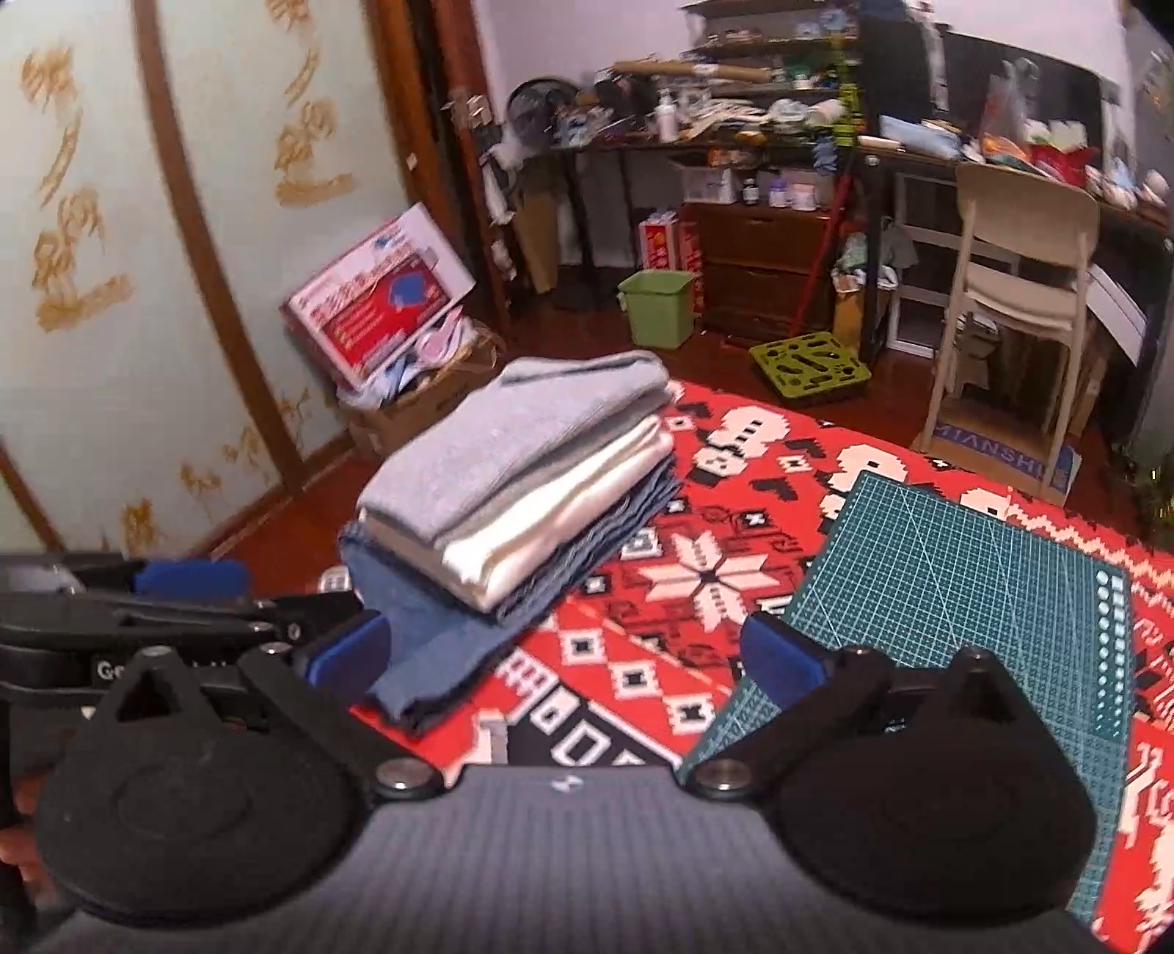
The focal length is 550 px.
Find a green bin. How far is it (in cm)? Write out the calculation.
Location: (658, 299)
Edges: (622, 308), (692, 310)
Span in pixels = √((692 - 622)² + (310 - 308)²) = 70 px
Actual span ≈ 24.5 cm
Distance = focal length × actual span / span in pixels = 550 × 24.5 / 70 = 192.5 cm
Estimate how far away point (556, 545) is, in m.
0.402
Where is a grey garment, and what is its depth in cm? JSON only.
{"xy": [515, 425], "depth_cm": 40.9}
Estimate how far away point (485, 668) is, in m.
0.365
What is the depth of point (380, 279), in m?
1.421
